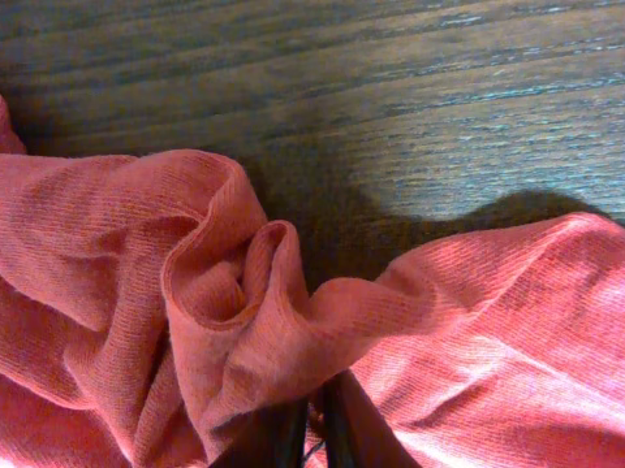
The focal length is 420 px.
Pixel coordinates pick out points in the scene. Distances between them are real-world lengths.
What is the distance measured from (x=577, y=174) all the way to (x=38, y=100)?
0.110 m

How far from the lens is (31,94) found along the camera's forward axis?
88mm

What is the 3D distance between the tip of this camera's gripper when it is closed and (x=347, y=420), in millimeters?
28

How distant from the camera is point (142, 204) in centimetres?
7.8

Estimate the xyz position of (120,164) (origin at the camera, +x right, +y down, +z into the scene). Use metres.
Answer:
(-0.038, -0.014, 0.084)

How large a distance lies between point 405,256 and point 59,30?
83mm

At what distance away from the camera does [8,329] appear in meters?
0.093

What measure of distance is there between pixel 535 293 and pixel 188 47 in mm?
82

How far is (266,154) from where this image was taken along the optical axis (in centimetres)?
8.6

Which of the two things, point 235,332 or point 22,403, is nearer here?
point 235,332

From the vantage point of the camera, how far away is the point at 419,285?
0.265ft

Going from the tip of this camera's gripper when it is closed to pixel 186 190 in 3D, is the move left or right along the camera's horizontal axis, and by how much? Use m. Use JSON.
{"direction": "left", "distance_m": 0.024}

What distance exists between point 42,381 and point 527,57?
0.121 metres

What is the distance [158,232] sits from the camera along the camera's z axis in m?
0.082

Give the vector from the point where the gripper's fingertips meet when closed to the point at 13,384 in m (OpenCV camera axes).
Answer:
(-0.072, 0.001, 0.005)

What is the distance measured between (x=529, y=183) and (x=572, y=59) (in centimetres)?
2.3

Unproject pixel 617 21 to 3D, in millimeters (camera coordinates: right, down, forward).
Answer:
(53, -37, 72)

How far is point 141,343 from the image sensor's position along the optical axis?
88 millimetres

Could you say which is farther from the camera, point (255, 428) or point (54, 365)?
point (54, 365)

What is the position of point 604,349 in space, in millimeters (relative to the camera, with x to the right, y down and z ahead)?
(56, 22, 80)

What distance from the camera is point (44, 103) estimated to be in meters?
0.088

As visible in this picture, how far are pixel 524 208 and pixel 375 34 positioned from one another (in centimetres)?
4.4

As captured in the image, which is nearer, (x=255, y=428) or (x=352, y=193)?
(x=255, y=428)

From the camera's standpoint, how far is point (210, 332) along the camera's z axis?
76 millimetres
